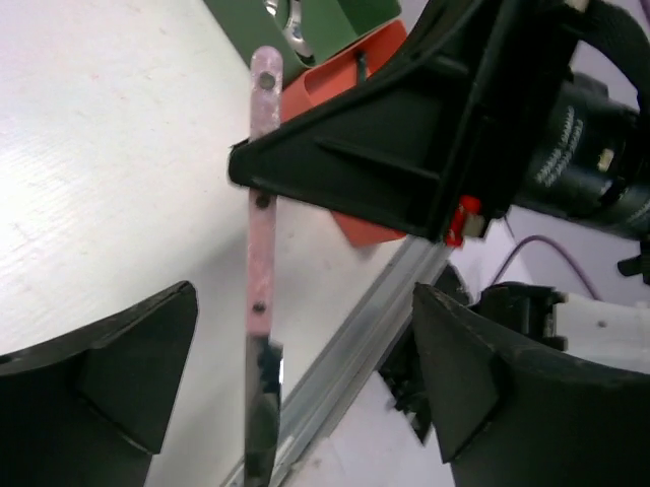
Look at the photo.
I'd like the distance from the camera to the handle located at (x=262, y=203). Use millimeters.
Somewhere near 155 millimeters.
I want to know how far pixel (x=38, y=334) is from the camera. Use millimeters.
The camera is 244 millimeters from pixel (x=38, y=334).
Work out how far pixel (x=478, y=306) is from the camera's viewpoint. Use millimeters.
It's 423 millimeters away.
i need the depth for pixel (x=23, y=343)
Use millimeters.
About 238 millimeters.
Based on this photo, what's the distance between pixel (x=585, y=340) and the handle located at (x=262, y=203)? Use millimeters.
About 344 millimeters apart.
